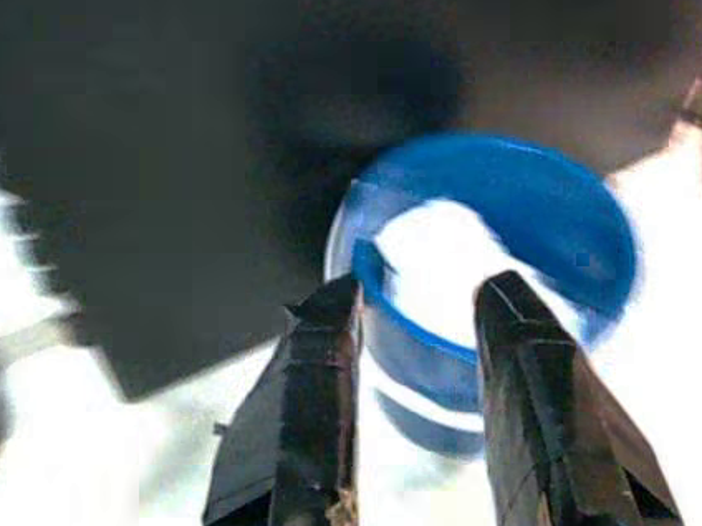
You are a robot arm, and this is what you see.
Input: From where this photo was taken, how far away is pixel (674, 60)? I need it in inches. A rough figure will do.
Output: ~33 inches.
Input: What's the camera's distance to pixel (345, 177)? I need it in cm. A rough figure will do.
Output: ~69 centimeters.
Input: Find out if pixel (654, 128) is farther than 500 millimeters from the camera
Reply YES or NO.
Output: YES.
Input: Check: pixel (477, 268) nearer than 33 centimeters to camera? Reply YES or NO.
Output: NO.
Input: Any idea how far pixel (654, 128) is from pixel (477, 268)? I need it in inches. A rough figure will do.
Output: ~15 inches.
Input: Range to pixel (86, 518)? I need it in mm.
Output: ~766 millimeters.
